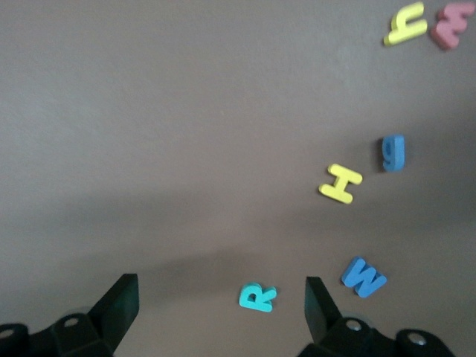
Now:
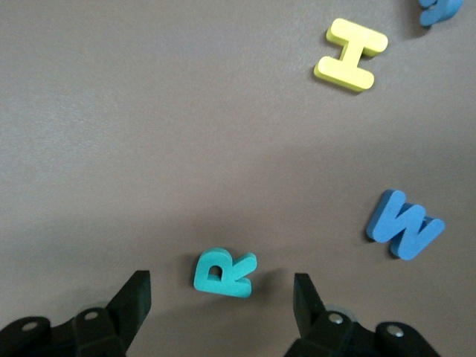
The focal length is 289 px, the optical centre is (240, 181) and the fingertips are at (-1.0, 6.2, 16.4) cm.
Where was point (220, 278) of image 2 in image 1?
[254, 300]
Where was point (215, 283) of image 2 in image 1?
[251, 303]
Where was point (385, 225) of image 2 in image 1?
[352, 277]
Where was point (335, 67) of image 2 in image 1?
[330, 191]
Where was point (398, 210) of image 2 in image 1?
[360, 269]
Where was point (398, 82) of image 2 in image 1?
[367, 199]
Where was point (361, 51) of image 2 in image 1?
[346, 183]
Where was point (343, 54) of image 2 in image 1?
[336, 184]
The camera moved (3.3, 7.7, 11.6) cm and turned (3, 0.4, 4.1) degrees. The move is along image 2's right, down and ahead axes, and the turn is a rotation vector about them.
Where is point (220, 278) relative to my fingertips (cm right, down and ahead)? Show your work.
Same point in image 1: (254, 300)
Lens distortion: small
With the camera's turn undone = (254, 300) rotated by (-3, -0.4, -4.1) degrees = (261, 317)
Shift in x = 261 − 220 = 41 px
Pixels from centre = 261 − 240 = 21 px
Depth = (focal length × move right − pixels from centre × move ahead) / shift = (289 × 3.3 − 21 × 11.6) / 41 = (953.7 − 243.6) / 41 = 710.1 / 41 = 17.3 cm
Right of the camera = (x − centre x) × depth / focal length = (220 − 240) × 17.3 / 289 = -1.2 cm
Down from the camera = (y − centre y) × depth / focal length = (278 − 181) × 17.3 / 289 = 5.8 cm
From the fingertips = (right, down, depth) − fingertips = (-1.2, 5.8, 17.3) − (-1.0, 6.2, 16.4) = (-0.2, -0.4, 0.9) cm
Between the fingers? maybe
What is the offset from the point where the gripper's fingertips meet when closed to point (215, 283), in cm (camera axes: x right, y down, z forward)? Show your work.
Same point in image 1: (251, 303)
Lens distortion: small
With the camera's turn undone = (251, 303) rotated by (-3, -0.4, -4.1) degrees = (259, 320)
Shift in x = 259 − 215 = 44 px
Pixels from centre = 259 − 240 = 19 px
Depth = (focal length × move right − pixels from centre × move ahead) / shift = (289 × 3.3 − 19 × 11.6) / 44 = (953.7 − 220.4) / 44 = 733.3 / 44 = 16.7 cm
Right of the camera = (x − centre x) × depth / focal length = (215 − 240) × 16.7 / 289 = -1.4 cm
Down from the camera = (y − centre y) × depth / focal length = (283 − 181) × 16.7 / 289 = 5.9 cm
From the fingertips = (right, down, depth) − fingertips = (-1.4, 5.9, 16.7) − (-1.0, 6.2, 16.4) = (-0.4, -0.3, 0.3) cm
Between the fingers? yes
